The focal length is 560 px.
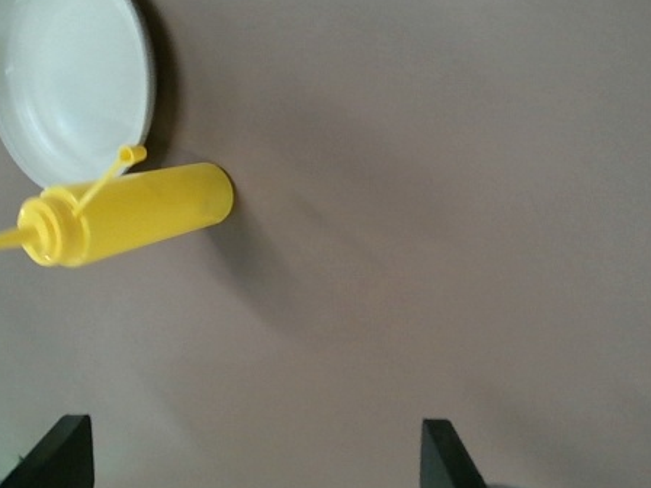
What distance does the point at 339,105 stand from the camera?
360mm

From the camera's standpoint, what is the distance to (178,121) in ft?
1.40

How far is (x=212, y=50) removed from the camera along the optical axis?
39.7 cm

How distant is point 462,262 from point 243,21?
0.22m

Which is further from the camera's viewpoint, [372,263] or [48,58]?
[48,58]

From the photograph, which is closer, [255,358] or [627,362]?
[627,362]

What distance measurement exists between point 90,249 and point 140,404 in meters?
0.26

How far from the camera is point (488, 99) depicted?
316 millimetres

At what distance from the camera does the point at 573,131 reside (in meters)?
0.30

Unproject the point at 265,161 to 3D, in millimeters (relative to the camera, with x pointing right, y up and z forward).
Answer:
(-43, 58, 396)

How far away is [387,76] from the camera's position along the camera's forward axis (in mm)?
341

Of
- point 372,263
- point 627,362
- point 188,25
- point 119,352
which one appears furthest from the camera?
point 119,352

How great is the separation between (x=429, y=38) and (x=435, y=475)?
260 mm

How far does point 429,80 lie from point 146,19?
232 mm

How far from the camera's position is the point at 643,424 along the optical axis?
12.43 inches

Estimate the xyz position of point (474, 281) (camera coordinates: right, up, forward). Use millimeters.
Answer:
(89, -22, 343)

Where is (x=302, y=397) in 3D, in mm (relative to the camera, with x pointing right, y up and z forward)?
(-17, -114, 423)

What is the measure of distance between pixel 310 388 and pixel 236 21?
269mm

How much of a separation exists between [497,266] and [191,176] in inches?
8.03

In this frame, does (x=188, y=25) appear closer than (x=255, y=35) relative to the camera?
No

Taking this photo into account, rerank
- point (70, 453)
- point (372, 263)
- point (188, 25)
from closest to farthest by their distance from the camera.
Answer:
1. point (70, 453)
2. point (372, 263)
3. point (188, 25)

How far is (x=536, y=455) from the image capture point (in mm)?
348

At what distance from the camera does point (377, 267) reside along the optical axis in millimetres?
371
